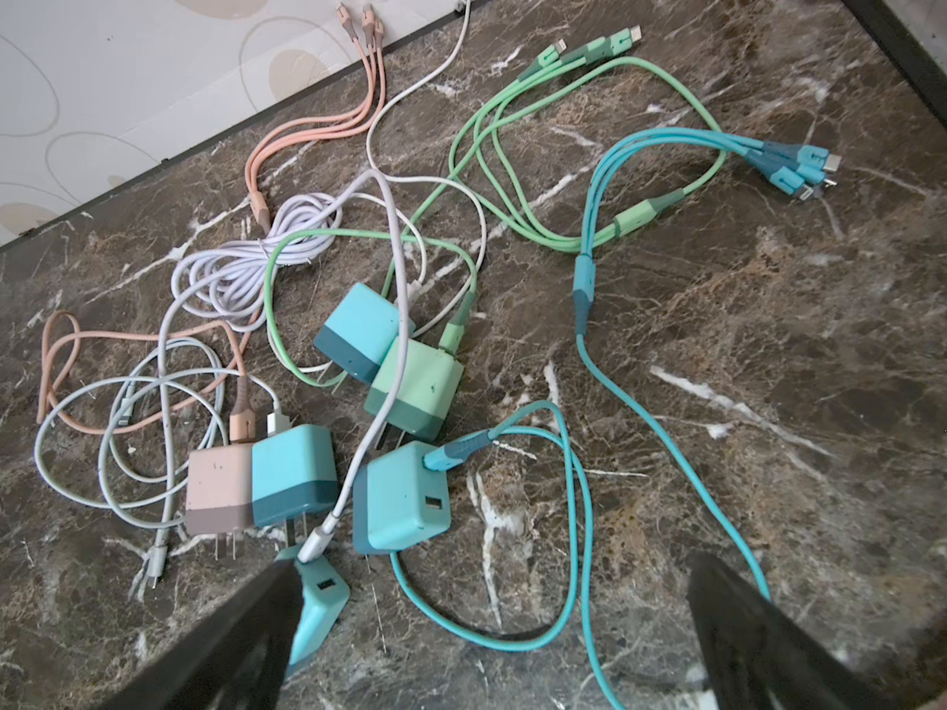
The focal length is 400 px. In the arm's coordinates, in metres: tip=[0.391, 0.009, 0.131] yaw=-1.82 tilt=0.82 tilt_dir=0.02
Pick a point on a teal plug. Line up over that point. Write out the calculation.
Teal plug: pixel (405, 500)
Spot straight below the gripper: (555, 530)
Gap right in the picture: about -0.065 m
Gap up in the picture: about 0.015 m
Picture right, in the arm's axes = (cos(yaw), sin(yaw)) = (cos(-1.82), sin(-1.82)) = (-0.247, -0.969)
Picture up, in the arm's axes = (-sin(yaw), cos(yaw)) = (0.969, -0.247)
Move = gap right * picture right + gap up * picture up = -0.065 * (-0.247, -0.969) + 0.015 * (0.969, -0.247) = (0.031, 0.059) m
New position = tip + move = (0.391, 0.009) + (0.031, 0.059) = (0.422, 0.068) m
Distance to move = sqrt(0.031^2 + 0.059^2) = 0.067 m
Already lined up (within 0.02 m)? 0.067 >= 0.02, so no
